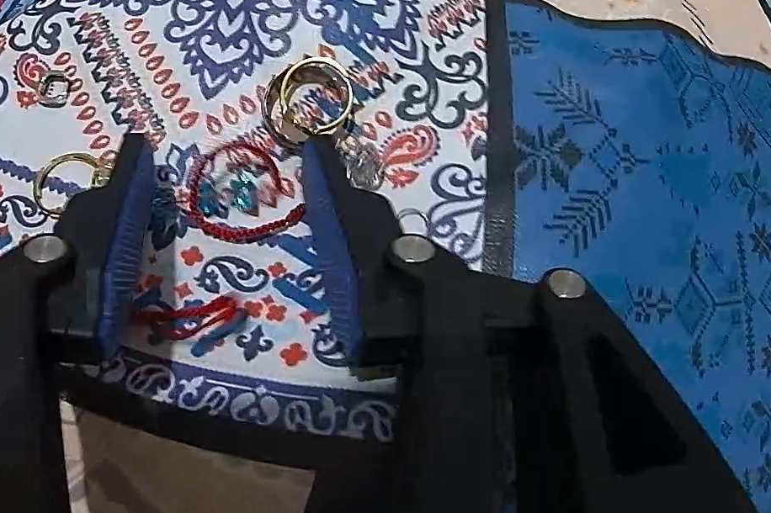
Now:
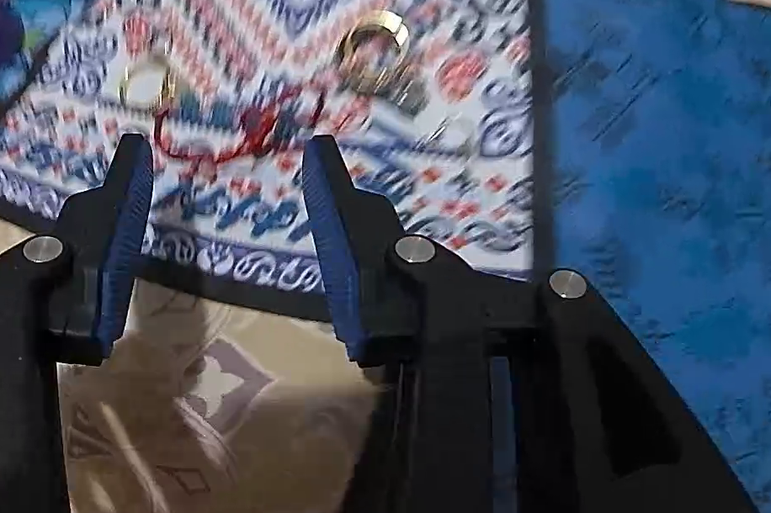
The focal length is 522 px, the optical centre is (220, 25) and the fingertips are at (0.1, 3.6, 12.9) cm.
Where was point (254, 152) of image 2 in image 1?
[154, 239]
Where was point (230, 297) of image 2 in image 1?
[121, 412]
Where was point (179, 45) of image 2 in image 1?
[76, 99]
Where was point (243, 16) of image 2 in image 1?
[151, 68]
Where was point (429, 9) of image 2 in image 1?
[373, 72]
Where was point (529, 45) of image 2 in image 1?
[487, 123]
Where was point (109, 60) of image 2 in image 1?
out of view
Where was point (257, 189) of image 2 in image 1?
[156, 285]
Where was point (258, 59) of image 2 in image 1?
[165, 123]
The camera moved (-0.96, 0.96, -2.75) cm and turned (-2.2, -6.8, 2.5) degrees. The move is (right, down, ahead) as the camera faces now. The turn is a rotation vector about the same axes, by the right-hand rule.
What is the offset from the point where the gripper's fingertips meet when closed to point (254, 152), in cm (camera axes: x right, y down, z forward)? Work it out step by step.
Same point in image 1: (154, 239)
Lens distortion: too large to triangulate
Depth by eye: about 14.5 cm
Right of the camera = (x - centre x) * depth / focal length = (254 - 220) * 14.5 / 522 = 0.9 cm
Down from the camera = (y - centre y) * depth / focal length = (152 - 25) * 14.5 / 522 = 3.5 cm
From the fingertips = (right, down, depth) - fingertips = (0.9, 3.5, 14.5) - (0.1, 3.6, 12.9) = (0.8, -0.1, 1.6) cm
Between the fingers? no
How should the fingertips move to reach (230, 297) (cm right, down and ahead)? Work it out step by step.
Same point in image 1: (121, 412)
Lens distortion: too large to triangulate
Depth by eye: about 11.2 cm
Right of the camera: about 0.2 cm
Down from the camera: about 6.5 cm
From the fingertips = (right, down, depth) - fingertips = (0.2, 6.5, 11.2) - (0.1, 3.6, 12.9) = (0.1, 2.9, -1.7) cm
Between the fingers? no
